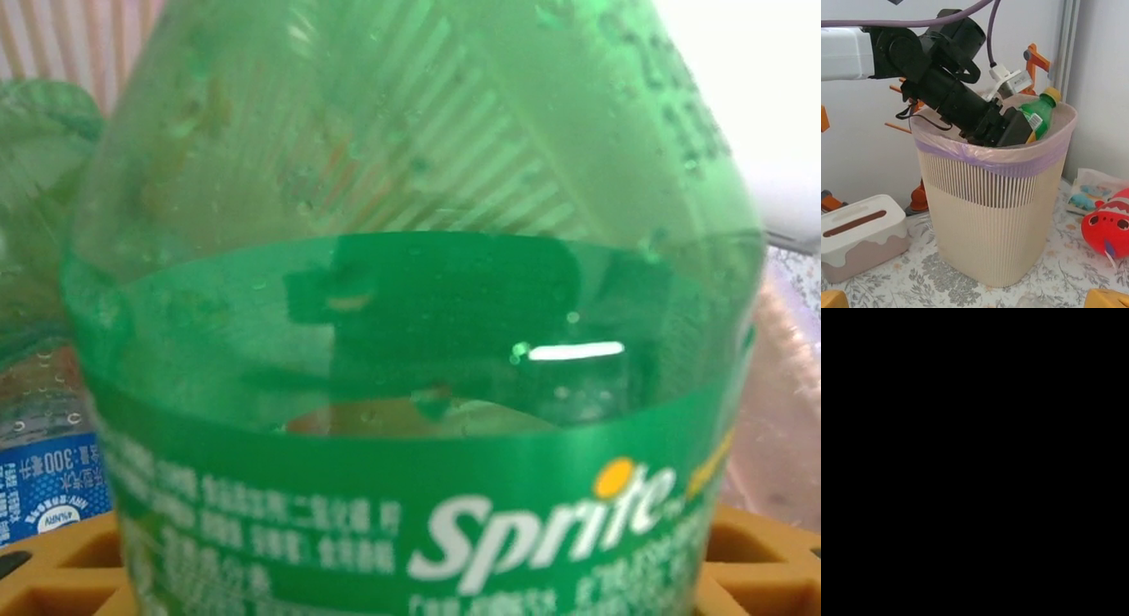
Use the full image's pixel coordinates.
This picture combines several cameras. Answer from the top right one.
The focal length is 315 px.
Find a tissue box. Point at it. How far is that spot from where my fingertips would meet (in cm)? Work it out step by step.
Where the fingertips would meet: pixel (966, 305), depth ≈ 9.4 cm
Tissue box: pixel (856, 231), depth ≈ 61.5 cm
Forward = object depth - fingertip depth = 61.5 - 9.4 = 52.1 cm
Right of the fingertips ≈ -21.3 cm
Down from the fingertips ≈ 4.6 cm
Distance = √(forward² + right² + down²) = √(52.1² + (-21.3)² + 4.6²) = 56.5 cm
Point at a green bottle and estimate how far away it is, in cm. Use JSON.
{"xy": [1037, 112], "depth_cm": 49.1}
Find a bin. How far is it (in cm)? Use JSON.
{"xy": [988, 216], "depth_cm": 49.0}
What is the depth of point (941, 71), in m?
0.396
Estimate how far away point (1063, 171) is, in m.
0.989
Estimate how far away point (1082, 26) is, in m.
0.781
